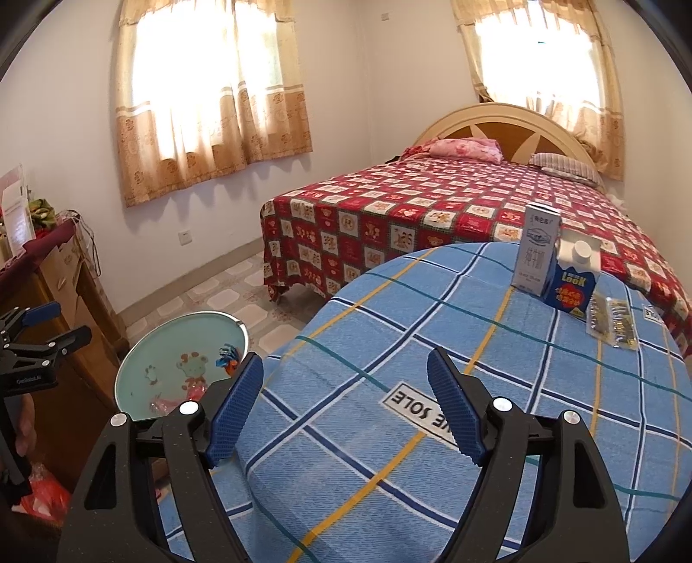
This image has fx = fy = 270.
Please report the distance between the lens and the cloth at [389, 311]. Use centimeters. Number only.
32.3

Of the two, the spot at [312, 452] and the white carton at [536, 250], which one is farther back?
white carton at [536, 250]

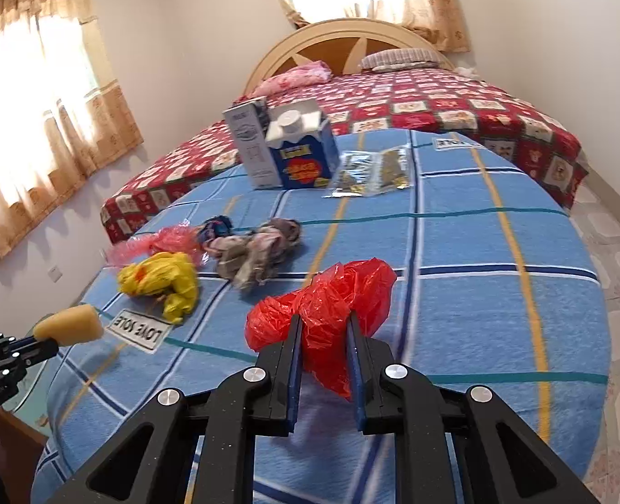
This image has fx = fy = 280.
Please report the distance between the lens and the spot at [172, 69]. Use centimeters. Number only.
212.9

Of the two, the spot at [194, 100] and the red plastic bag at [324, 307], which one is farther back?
spot at [194, 100]

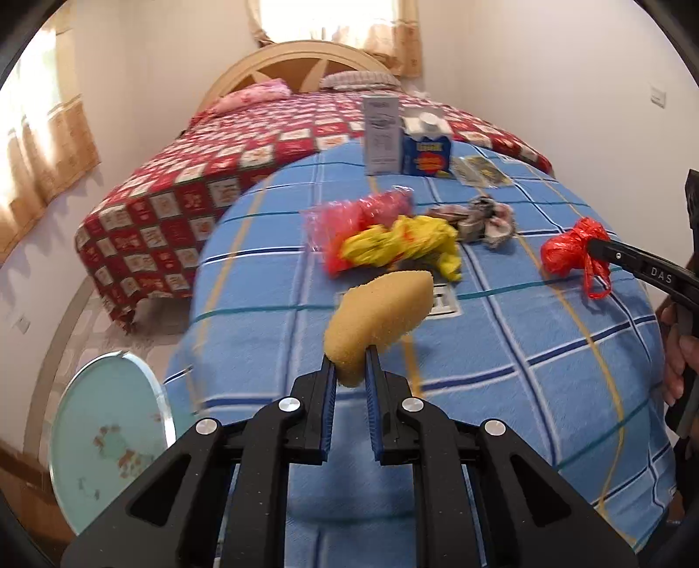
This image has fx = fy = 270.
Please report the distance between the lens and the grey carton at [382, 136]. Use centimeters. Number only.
35.0

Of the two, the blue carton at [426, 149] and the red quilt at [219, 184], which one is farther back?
red quilt

